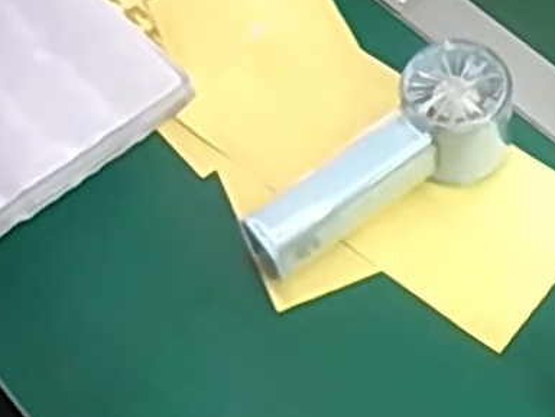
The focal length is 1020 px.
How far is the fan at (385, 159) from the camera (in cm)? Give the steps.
Endpoints: (267, 278), (499, 58)
Actual size ≈ 16.2 cm
Size in pixels = sqrt((499 - 267)^2 + (278 - 58)^2) = 320 px
Distance = focal length * actual size / size in pixels = 1020 * 16.2 / 320 = 51.6 cm
